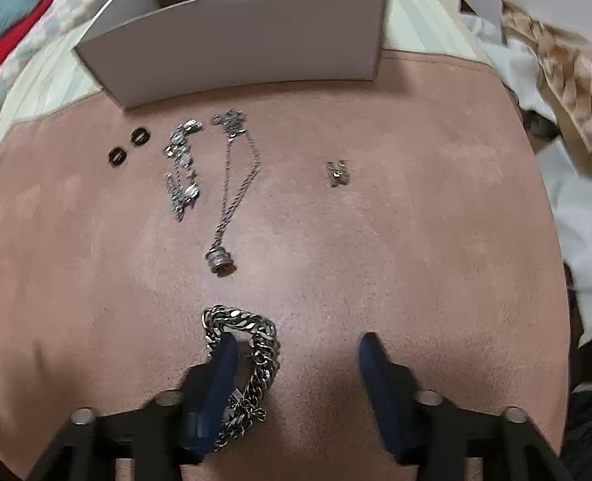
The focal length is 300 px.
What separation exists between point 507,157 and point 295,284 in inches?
5.89

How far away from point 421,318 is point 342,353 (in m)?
0.039

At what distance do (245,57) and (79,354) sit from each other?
7.82 inches

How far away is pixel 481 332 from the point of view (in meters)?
0.119

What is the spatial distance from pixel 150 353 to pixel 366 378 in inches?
3.98

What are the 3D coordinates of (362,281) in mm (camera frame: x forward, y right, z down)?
(132, 30, 18)

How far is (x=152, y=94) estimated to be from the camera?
7.04 inches

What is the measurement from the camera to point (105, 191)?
0.159 m

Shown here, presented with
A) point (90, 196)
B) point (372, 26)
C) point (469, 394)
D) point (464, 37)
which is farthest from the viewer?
point (464, 37)

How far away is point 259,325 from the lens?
0.420 ft

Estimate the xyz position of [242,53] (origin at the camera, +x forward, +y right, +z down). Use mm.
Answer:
(155, -32, -114)

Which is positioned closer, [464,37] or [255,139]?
[255,139]

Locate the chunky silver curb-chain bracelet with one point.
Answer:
(246, 336)

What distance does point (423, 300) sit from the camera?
0.416 ft

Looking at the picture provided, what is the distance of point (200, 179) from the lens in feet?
0.507

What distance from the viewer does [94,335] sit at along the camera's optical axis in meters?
0.132

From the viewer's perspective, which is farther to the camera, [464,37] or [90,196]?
[464,37]

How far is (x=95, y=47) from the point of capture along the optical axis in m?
0.126
